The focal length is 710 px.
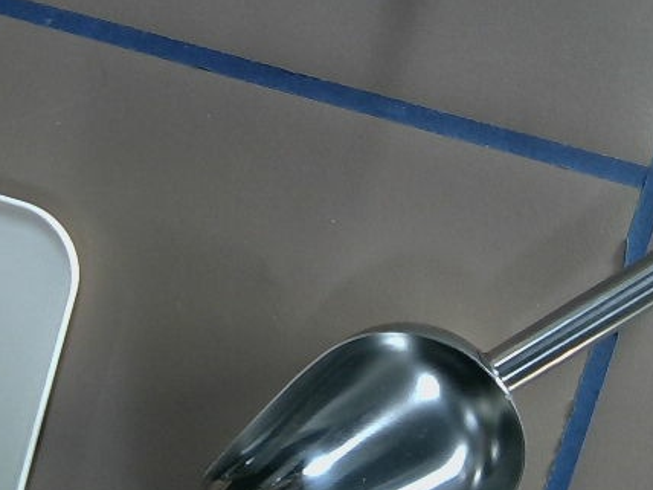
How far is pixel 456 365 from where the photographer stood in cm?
28.9

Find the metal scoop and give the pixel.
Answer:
(383, 461)

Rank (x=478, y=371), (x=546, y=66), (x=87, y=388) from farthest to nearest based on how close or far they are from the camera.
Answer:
(x=87, y=388)
(x=546, y=66)
(x=478, y=371)

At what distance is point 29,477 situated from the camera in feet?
1.13

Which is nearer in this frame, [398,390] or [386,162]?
[398,390]

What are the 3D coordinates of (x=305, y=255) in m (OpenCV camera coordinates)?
(-0.010, 0.005, 0.330)

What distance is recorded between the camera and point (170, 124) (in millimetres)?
327

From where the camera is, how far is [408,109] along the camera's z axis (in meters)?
0.32

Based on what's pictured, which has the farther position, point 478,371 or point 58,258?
point 58,258

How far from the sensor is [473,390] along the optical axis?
29.0 centimetres

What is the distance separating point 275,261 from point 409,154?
7.9 centimetres

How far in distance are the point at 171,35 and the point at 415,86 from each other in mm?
115

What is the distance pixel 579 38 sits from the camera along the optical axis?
1.036ft

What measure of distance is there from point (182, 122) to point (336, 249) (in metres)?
0.09

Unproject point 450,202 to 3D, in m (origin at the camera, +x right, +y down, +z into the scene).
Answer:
(0.057, -0.020, 0.325)

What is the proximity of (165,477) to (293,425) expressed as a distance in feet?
0.26

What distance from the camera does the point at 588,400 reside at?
1.082 feet

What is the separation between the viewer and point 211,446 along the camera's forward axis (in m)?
0.34
